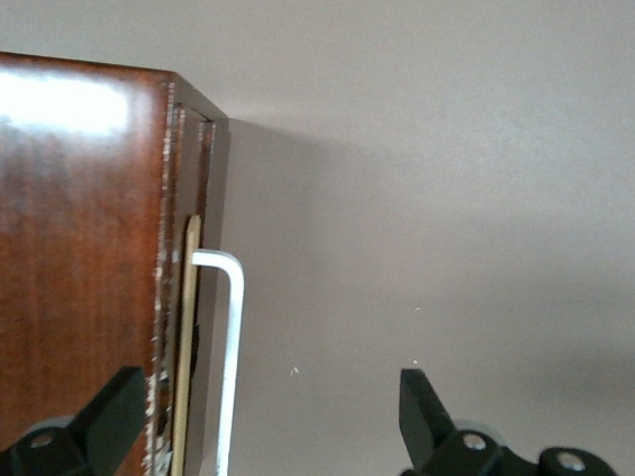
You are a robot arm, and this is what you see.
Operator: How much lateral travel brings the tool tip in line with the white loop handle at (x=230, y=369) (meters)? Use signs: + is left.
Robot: 0.032
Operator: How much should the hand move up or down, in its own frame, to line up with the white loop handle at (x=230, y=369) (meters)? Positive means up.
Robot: -0.035
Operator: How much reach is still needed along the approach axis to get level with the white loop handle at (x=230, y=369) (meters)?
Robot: 0.101
